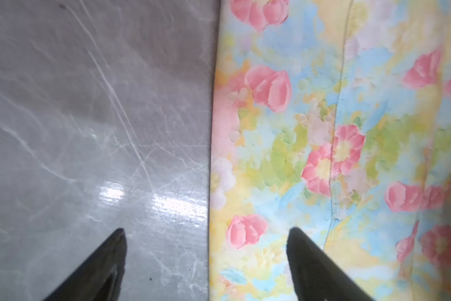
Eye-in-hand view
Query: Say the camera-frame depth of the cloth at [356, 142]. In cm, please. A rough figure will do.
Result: 17 centimetres
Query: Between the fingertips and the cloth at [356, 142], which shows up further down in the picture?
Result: the fingertips
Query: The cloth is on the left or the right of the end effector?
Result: right
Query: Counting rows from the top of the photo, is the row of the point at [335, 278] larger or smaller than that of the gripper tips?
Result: larger
